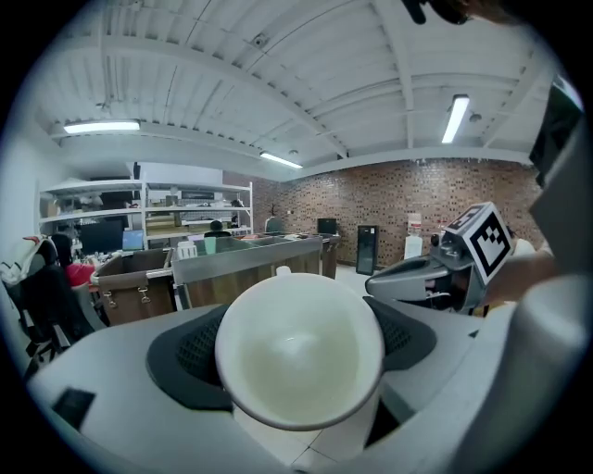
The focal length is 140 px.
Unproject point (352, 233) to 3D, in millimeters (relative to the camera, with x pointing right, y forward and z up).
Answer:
(1319, 3229, -6)

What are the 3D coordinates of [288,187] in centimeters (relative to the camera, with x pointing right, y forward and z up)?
(-28.7, 439.5, 149.2)

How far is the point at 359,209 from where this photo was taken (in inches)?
120.70

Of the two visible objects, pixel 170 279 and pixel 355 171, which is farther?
pixel 355 171

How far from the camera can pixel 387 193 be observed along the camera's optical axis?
2.626m

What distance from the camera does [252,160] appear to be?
3.397 m

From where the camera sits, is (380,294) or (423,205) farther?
(423,205)

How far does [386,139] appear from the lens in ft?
7.570

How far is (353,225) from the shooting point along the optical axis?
3.194 metres

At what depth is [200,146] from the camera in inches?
92.01

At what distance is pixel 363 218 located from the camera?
9.911ft

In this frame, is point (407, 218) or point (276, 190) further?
point (276, 190)

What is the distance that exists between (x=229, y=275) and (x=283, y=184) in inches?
176.38

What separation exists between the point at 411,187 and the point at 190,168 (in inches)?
252.81

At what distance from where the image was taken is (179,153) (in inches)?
81.85

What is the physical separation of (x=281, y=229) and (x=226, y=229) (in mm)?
2363

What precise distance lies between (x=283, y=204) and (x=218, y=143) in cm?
268.9

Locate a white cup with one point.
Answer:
[298, 347]
